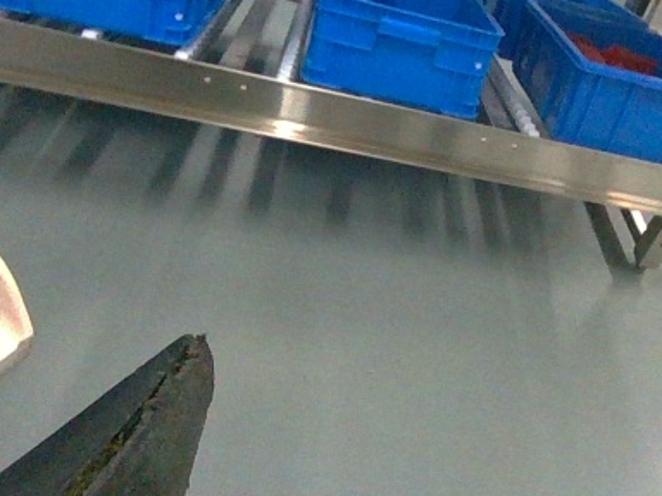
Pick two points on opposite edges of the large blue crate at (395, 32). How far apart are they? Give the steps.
Physical size ≈ 30.4 cm
Endpoints: (316, 13), (492, 57)
Size in the image = √((492 - 316)² + (57 - 13)²) = 181 px
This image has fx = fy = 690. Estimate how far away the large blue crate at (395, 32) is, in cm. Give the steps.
Depth = focal length · physical size / size in the image = 690 · 30.4 / 181 = 115.9 cm
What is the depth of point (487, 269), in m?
1.425
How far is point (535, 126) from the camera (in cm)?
144.3
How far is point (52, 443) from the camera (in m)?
0.075
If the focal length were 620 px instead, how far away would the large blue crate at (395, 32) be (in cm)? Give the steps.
Depth = focal length · physical size / size in the image = 620 · 30.4 / 181 = 104.1 cm
